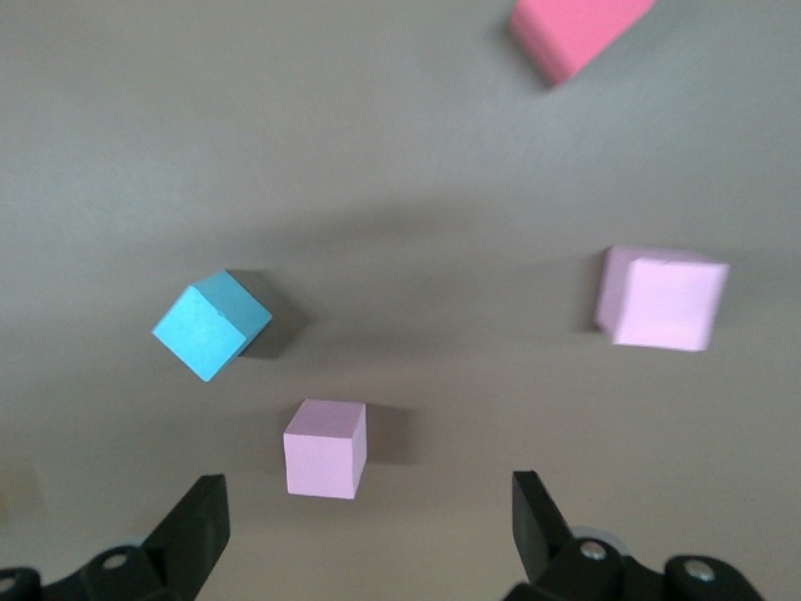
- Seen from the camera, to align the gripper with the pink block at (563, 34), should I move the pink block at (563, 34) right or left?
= left
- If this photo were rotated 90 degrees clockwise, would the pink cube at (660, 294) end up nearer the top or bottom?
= bottom
